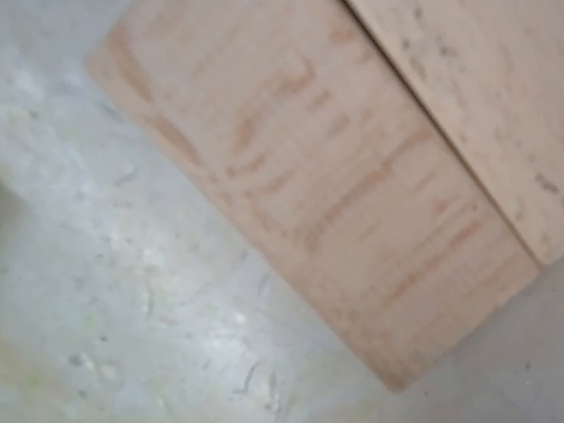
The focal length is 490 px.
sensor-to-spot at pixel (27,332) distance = 10.0 centimeters
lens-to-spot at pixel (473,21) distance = 6.1 centimeters
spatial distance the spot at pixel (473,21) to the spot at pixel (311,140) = 2.5 centimeters
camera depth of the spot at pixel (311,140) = 6.9 centimeters
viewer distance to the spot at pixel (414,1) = 6.3 centimeters
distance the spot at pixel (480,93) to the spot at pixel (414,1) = 1.3 centimeters
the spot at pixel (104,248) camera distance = 9.3 centimeters
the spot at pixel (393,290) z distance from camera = 7.0 centimeters
